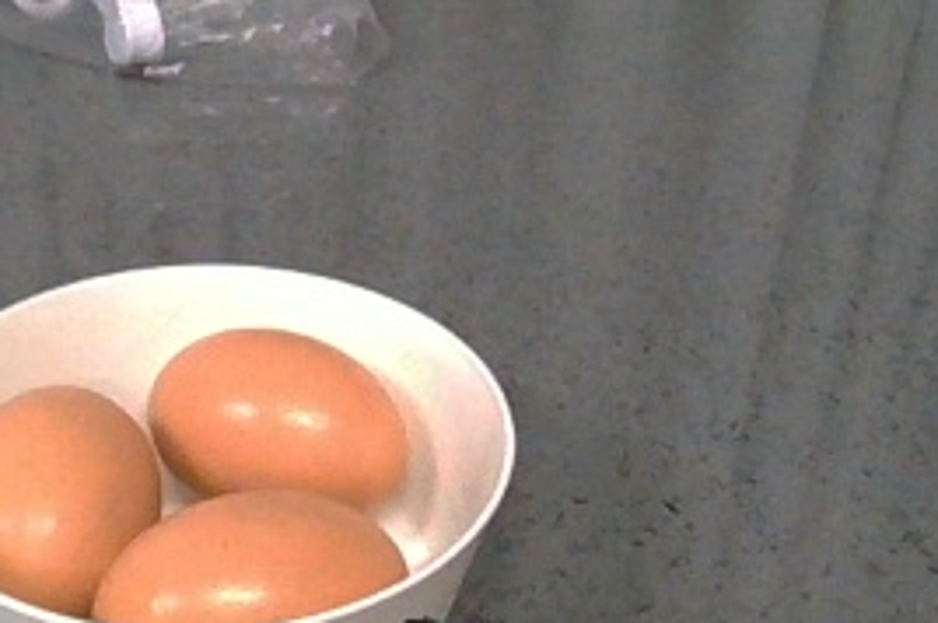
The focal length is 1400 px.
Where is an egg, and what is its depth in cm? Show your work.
Position in the image: (257, 404)
Opposite edges: (148, 401), (402, 427)
Span in the image = sqrt((402 - 148)^2 + (427 - 401)^2) = 255 px
Actual span: about 5.5 cm
Depth = focal length * actual span / span in the image = 1400 * 5.5 / 255 = 30.2 cm
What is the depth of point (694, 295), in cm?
41.1
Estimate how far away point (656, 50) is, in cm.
58.9
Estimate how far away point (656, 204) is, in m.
0.461
